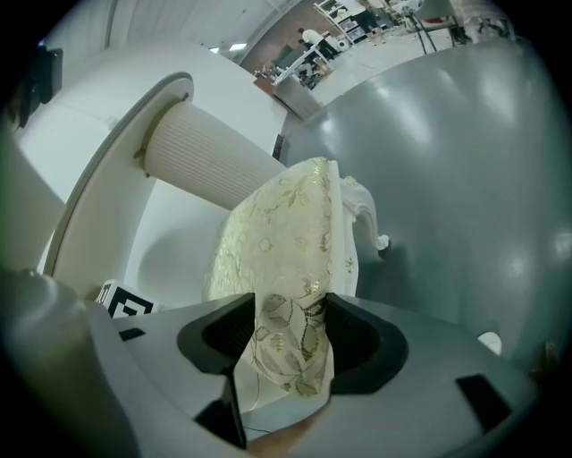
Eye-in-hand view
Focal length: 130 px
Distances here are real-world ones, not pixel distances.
distance the spot at (235, 190) to the spot at (185, 142): 0.206m
the spot at (185, 142) camera distance: 0.281m
sensor-to-spot at (356, 151) distance: 0.578m
the spot at (235, 190) range from camera: 0.416m
the spot at (180, 254) distance from viewpoint: 0.555m
point-to-point distance the spot at (217, 171)–the spot at (356, 151): 0.626m
camera range to the spot at (217, 171): 0.363m
